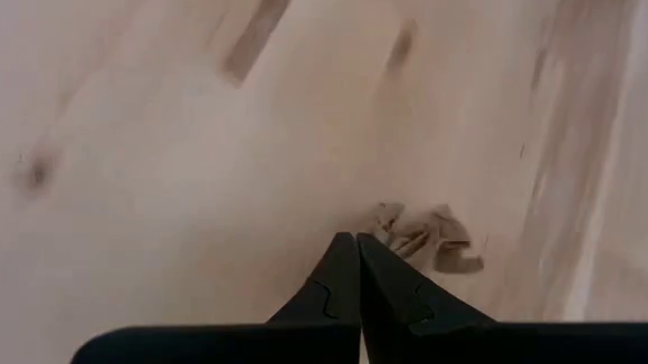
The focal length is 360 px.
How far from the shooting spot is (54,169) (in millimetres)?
111

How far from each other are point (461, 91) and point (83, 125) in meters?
0.151

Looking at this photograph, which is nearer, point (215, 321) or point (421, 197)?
point (215, 321)

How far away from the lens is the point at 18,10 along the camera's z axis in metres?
0.116

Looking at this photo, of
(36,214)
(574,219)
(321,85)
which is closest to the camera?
(36,214)

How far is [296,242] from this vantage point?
129 mm

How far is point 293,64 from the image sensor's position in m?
0.142

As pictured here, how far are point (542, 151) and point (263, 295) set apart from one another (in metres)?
0.147

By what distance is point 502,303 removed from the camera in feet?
0.495

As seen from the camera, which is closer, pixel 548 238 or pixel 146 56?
pixel 146 56

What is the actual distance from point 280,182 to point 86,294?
0.227 feet

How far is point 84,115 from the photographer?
0.381ft

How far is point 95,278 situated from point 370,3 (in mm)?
149

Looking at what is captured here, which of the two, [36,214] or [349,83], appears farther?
[349,83]

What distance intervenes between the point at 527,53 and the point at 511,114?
0.126ft

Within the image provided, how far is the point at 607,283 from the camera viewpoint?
0.171 m

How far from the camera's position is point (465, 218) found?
0.503 feet

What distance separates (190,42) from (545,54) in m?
0.174

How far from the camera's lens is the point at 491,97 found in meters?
0.170

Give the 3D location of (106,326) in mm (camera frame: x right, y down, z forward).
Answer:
(-65, 43, 107)

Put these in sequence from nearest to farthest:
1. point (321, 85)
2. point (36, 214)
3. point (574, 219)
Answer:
point (36, 214) → point (321, 85) → point (574, 219)

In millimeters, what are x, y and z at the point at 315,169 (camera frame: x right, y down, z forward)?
(-3, -5, 137)

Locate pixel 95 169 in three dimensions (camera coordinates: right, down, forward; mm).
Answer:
(-72, -4, 114)
